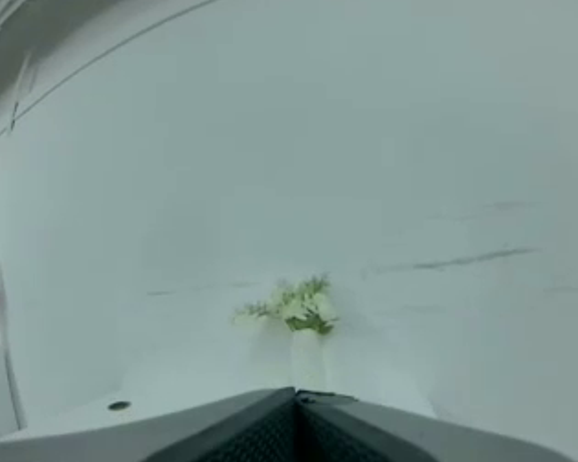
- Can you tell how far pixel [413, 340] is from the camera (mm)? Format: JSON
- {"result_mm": 580}
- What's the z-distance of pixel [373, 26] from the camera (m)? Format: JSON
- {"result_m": 0.764}
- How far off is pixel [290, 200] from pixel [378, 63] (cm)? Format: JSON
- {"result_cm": 48.7}
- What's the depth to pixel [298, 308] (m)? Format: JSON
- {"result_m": 0.549}
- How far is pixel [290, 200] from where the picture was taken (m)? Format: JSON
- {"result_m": 0.720}
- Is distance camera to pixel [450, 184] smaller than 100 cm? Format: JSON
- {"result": true}
